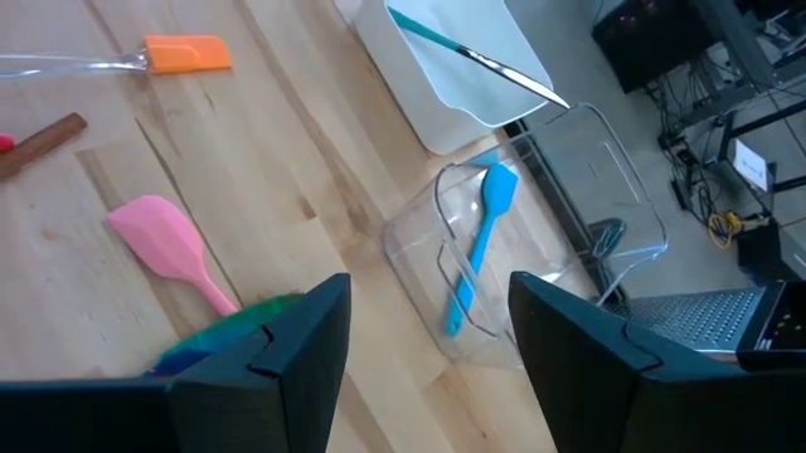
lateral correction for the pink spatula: Left
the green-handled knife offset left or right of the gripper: Right 13.5 centimeters
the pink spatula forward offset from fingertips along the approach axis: 16.6 centimeters
